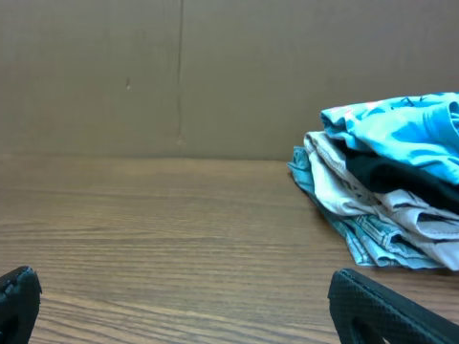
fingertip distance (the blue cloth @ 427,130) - 13 inches
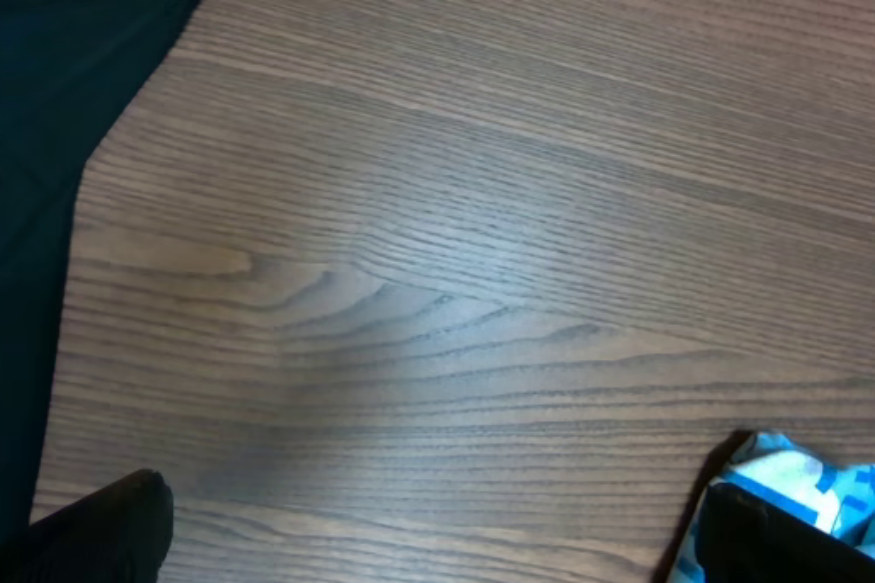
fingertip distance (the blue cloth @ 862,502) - 12 inches
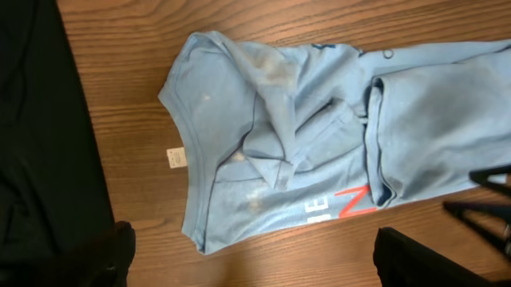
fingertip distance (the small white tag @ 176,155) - 10 inches
